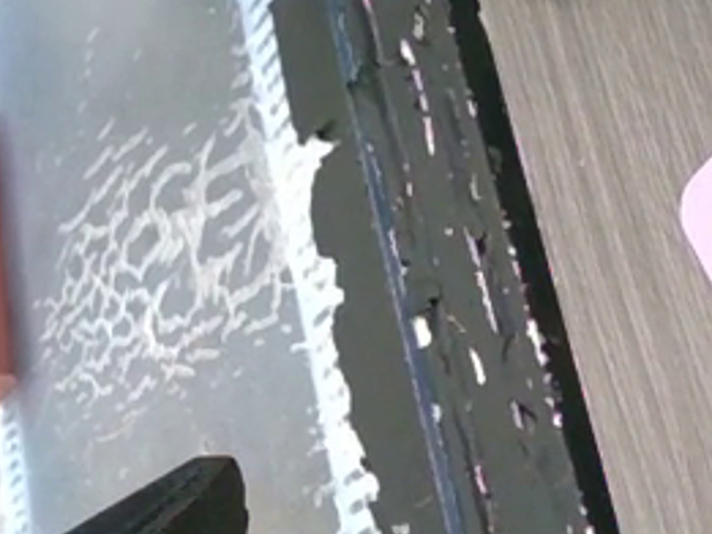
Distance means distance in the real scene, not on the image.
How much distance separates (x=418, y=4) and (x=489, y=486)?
0.578 feet

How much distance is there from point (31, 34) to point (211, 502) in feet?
2.339

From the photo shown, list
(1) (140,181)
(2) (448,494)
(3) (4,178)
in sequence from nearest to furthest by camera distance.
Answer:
1. (2) (448,494)
2. (1) (140,181)
3. (3) (4,178)

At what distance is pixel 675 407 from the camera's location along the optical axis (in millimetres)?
310

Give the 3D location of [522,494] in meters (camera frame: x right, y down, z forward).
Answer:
(0.052, 0.071, 0.359)

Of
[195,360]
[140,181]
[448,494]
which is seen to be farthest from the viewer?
[140,181]

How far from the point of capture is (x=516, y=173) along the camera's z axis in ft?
1.258

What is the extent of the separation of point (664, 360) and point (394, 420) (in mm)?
129

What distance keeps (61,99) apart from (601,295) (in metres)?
0.487

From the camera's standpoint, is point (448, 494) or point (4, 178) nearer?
point (448, 494)

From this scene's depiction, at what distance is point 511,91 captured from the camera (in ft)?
1.259

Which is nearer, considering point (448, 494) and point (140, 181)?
point (448, 494)

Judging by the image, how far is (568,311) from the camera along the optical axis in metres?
0.351

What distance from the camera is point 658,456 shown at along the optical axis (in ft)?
1.028

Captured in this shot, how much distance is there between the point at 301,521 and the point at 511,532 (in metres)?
0.128

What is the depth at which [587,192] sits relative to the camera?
1.143 ft

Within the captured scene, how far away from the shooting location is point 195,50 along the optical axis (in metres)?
0.587

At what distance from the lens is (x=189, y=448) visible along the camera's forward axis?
0.558 meters

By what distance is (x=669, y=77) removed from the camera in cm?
32.4

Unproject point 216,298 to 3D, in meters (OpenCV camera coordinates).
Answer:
(-0.060, 0.015, 0.547)

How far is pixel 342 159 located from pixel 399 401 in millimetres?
102

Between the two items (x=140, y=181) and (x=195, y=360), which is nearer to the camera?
(x=195, y=360)

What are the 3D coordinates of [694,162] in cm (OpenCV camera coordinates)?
(9.2, -2.8, 31.3)
